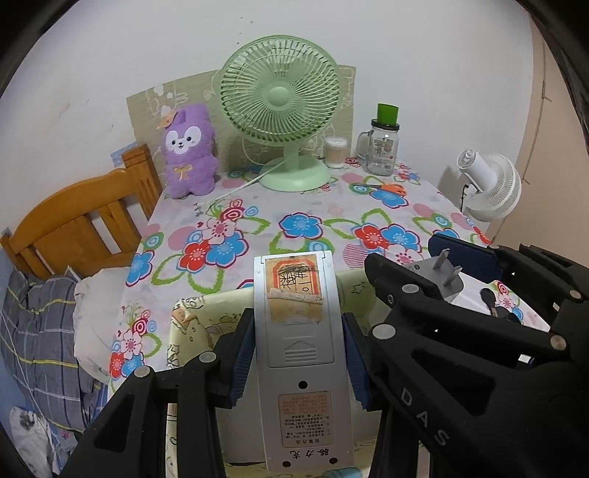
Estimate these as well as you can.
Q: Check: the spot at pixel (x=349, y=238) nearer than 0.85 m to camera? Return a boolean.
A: true
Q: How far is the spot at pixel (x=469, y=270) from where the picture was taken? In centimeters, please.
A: Maybe 10.3 cm.
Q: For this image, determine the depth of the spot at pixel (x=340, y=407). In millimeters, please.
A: 83 mm, roughly.
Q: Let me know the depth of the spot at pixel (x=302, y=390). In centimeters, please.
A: I'd estimate 8.8 cm.
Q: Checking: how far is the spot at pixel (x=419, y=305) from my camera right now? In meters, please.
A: I'd say 0.069 m.
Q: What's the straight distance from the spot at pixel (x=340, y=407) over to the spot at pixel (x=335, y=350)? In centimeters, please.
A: Just about 2.8 cm.
